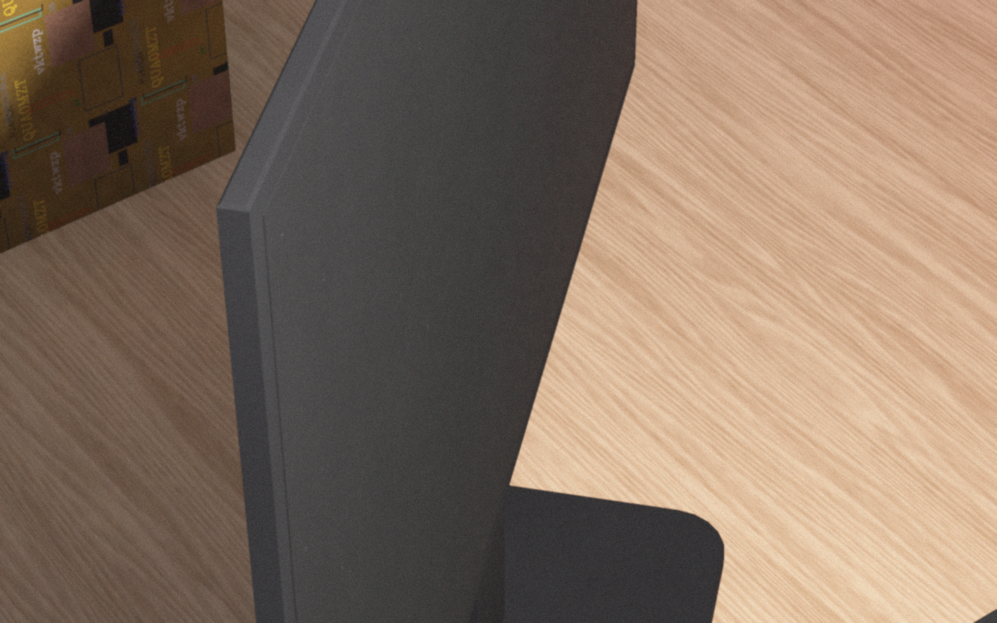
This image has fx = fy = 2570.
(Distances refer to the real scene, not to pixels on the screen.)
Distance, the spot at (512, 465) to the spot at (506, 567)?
134 mm.

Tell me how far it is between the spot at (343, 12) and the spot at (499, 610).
517 mm.

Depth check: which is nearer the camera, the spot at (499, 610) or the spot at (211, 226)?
The spot at (499, 610).

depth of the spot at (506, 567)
1168 mm.

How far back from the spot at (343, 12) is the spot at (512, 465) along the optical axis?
387 mm.

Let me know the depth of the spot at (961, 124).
1440 mm.

